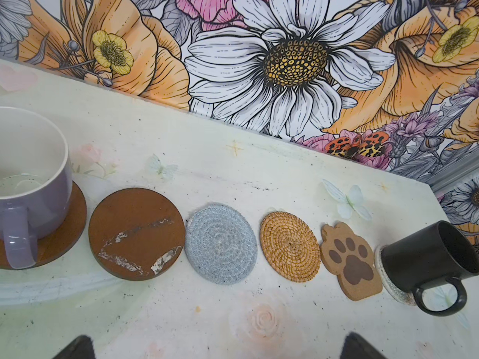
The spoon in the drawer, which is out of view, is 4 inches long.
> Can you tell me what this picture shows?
It shows a row of coasters and two mugs on a pale surface, with a bold floral pattern behind them.
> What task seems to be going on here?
It looks like mugs and coasters are being arranged in a row, perhaps to put the mugs on the coasters.
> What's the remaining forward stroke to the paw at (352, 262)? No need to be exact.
About 0.27 meters, forward only.
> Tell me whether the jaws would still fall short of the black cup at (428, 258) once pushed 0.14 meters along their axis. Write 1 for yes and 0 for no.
1
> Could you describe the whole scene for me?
A lavender mug stands on a brown coaster at the left, and a black mug stands at the right. Between them are a worn brown round coaster, a grey-blue woven one, a tan woven one and a paw-shaped one. They rest on a pale surface with faint flower prints, in front of a backdrop of large illustrated flowers.
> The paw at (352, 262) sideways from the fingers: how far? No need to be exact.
Roughly 0.22 meters to the right for the paw at (352, 262).
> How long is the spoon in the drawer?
The spoon in the drawer is 4 inches long.
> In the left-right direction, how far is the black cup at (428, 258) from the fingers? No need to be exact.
0.31 meters to the right to line up with the black cup at (428, 258).
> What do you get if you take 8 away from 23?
Taking 8 away from 23 gives 15.
